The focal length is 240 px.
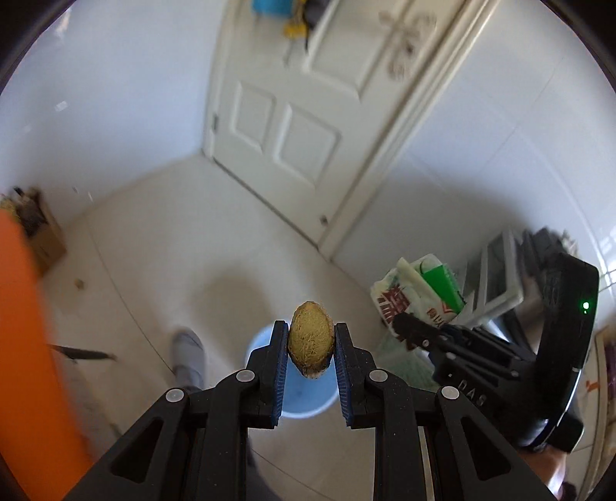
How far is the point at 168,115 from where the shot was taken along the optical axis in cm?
74.8

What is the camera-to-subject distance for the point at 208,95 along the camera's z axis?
0.800 metres

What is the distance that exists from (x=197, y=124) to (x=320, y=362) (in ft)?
3.782

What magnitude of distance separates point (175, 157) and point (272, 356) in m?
1.188

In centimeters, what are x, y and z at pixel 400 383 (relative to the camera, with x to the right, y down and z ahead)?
(3.2, 4.3, 6.7)

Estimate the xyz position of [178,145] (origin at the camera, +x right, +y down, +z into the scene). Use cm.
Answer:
(-60.2, -52.0, 91.2)

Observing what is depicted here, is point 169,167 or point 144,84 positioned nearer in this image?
point 144,84

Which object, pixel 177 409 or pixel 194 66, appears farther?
pixel 194 66

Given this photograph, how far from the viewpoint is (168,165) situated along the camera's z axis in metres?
0.953

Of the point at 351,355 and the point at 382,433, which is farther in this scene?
the point at 351,355

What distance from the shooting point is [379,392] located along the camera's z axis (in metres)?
0.066

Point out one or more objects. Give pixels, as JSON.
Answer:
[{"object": "white door", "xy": [308, 127]}, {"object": "orange table", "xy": [27, 347]}]

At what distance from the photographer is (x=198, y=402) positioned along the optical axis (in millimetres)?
62

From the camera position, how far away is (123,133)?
2.109 ft

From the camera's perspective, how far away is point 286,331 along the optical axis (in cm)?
11.0

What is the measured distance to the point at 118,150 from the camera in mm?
685

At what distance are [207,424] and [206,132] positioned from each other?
1.203 metres

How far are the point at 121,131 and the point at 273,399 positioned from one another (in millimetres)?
1076
